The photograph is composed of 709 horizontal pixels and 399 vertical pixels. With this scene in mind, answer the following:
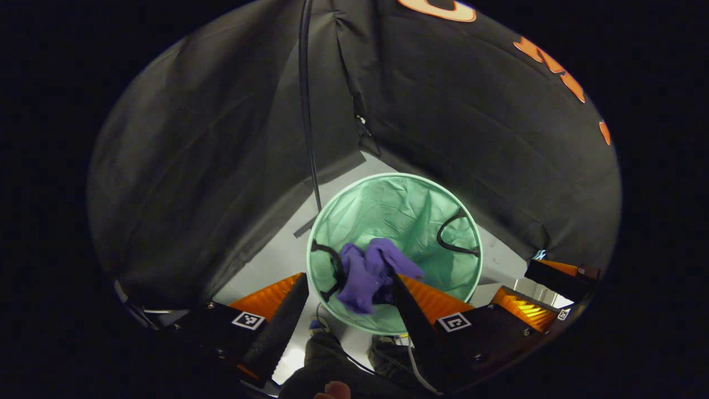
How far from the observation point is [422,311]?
0.281 feet

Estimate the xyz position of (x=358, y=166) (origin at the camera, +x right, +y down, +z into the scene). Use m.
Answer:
(0.017, -0.171, 0.801)

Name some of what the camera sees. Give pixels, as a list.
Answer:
- pale grey floor [263, 261]
- purple knit garment [367, 270]
- round green laundry hamper [398, 204]
- thin black pole [309, 137]

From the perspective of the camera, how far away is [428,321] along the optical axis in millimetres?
72

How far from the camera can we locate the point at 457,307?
82 millimetres

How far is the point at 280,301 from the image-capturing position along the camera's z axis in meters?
0.095

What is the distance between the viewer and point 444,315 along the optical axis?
0.076 metres

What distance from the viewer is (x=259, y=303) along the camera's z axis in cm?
8.7

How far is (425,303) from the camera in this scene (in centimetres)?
9.5

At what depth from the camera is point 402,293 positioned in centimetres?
11.8

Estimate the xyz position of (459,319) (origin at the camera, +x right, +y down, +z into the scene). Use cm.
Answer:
(5.7, 7.3, 6.3)
